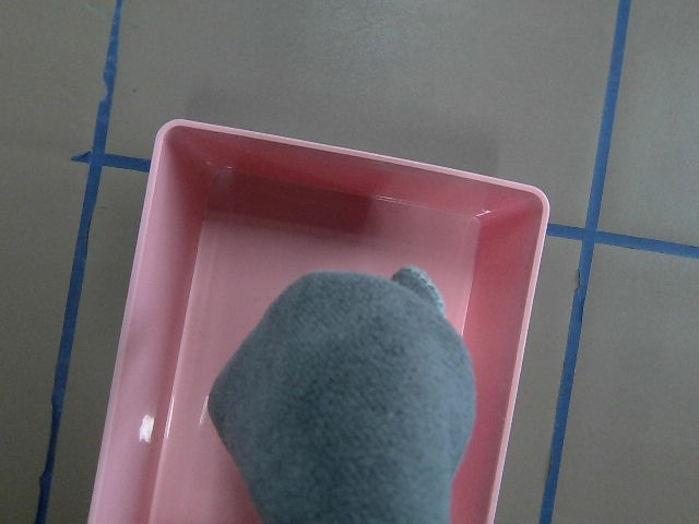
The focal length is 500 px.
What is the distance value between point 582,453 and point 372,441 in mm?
357

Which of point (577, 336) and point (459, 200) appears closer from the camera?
point (459, 200)

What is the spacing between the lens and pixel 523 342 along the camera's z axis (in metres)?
0.314

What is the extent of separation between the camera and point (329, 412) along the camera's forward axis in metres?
0.147

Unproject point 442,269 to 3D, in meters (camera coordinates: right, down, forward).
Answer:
(0.075, 0.007, 0.414)

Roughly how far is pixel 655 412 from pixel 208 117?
0.444m

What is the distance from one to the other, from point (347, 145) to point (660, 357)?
1.037 ft

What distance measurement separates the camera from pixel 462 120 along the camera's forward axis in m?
0.415

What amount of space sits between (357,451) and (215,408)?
8.2cm

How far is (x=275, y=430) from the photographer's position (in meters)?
0.156

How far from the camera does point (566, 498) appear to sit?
0.421 meters

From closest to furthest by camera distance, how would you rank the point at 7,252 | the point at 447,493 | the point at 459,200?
the point at 447,493, the point at 459,200, the point at 7,252

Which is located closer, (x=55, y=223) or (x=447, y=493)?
(x=447, y=493)

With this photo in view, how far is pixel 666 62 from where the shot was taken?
42.2cm

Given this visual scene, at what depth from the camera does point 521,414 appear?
0.419 metres

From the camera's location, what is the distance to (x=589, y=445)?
0.422 meters

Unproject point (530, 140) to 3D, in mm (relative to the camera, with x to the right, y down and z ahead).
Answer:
(148, -99, 418)

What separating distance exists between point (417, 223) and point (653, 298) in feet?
0.688

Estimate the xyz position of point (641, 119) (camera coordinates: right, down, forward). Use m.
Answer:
(0.243, -0.118, 0.422)

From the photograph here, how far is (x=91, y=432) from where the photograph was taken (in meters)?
0.404

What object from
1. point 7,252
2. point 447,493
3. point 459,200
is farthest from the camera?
point 7,252

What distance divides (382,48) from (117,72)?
214 mm

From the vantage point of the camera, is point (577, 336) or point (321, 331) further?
point (577, 336)
